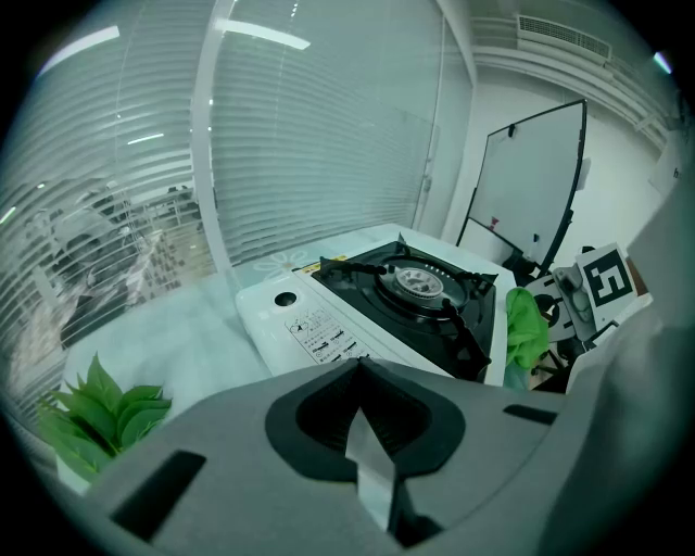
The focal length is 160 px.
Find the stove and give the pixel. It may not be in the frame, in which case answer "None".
[380, 300]
